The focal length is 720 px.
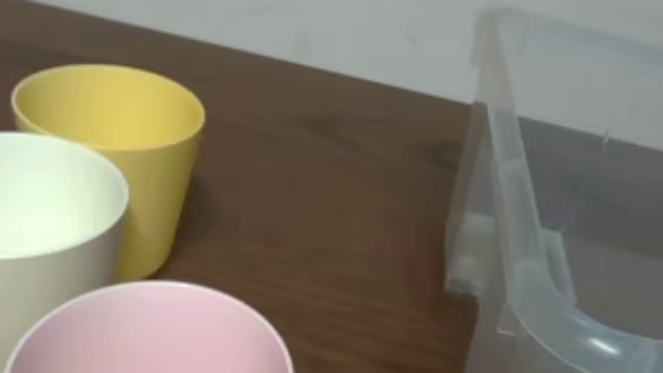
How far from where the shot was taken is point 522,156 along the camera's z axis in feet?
0.808

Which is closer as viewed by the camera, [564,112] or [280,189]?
[564,112]

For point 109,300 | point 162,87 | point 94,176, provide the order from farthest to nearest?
point 162,87, point 94,176, point 109,300

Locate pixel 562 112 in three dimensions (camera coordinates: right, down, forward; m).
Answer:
(0.135, -0.043, 0.408)

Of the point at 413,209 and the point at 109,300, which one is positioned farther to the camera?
the point at 413,209

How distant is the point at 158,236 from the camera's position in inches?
13.66

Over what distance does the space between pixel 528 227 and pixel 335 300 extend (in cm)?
18.1

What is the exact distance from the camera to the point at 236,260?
1.271 ft

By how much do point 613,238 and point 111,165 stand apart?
0.312 meters

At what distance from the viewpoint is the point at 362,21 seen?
58.8 centimetres

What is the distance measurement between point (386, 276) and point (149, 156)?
15.1 centimetres

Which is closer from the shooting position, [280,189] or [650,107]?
[650,107]

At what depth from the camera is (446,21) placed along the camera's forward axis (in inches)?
22.74

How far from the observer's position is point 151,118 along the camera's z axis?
361 mm

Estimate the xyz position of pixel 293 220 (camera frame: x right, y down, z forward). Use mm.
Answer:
(-20, 20, 428)

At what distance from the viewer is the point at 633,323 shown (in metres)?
0.391

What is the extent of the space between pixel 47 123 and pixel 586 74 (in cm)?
27.7

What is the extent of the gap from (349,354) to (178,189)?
110 mm

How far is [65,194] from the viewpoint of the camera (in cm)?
29.9

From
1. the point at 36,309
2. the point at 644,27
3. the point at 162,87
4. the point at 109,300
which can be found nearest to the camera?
the point at 109,300

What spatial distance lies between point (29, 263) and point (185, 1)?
1.311 feet

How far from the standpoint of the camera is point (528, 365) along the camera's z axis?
0.189 m

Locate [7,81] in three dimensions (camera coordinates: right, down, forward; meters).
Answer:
(-0.207, -0.068, 0.500)
